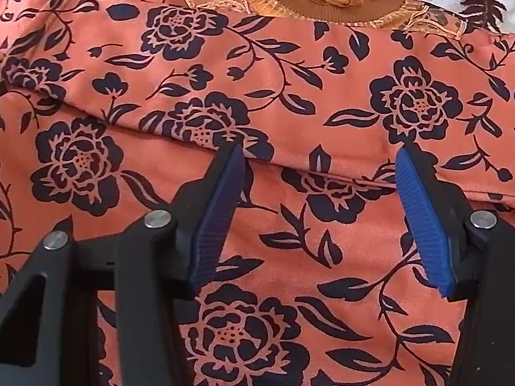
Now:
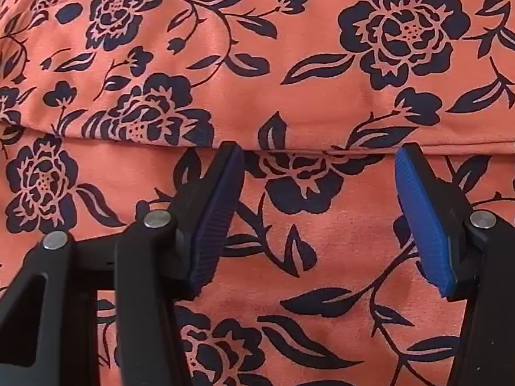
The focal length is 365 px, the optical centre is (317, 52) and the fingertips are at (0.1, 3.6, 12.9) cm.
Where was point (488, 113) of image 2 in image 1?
[469, 172]
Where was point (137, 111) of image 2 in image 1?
[200, 119]
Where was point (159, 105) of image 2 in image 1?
[222, 119]
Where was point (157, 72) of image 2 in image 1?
[217, 91]
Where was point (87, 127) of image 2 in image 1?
[146, 121]
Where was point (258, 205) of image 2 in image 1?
[301, 211]
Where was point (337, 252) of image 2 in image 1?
[357, 253]
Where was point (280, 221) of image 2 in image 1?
[317, 225]
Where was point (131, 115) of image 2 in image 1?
[194, 121]
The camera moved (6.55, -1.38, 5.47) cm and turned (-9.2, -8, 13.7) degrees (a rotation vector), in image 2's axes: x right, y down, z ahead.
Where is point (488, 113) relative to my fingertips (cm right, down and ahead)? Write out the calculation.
In image 1: (469, 172)
Lens distortion: too large to triangulate
Estimated depth ≈ 16.3 cm
Right of the camera ≈ 8.4 cm
Down from the camera ≈ 3.0 cm
From the fingertips = (right, down, depth) − fingertips = (8.4, 3.0, 16.3) − (0.1, 3.6, 12.9) = (8.3, -0.6, 3.4) cm
Would the fingertips close on that exact spot? no
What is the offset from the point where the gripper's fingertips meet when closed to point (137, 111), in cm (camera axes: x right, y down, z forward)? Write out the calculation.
In image 1: (200, 119)
Lens distortion: too large to triangulate
Estimated depth ≈ 18.7 cm
Right of the camera ≈ -10.2 cm
Down from the camera ≈ 3.4 cm
From the fingertips = (right, down, depth) − fingertips = (-10.2, 3.4, 18.7) − (0.1, 3.6, 12.9) = (-10.3, -0.2, 5.8) cm
Would the fingertips close on that exact spot? no
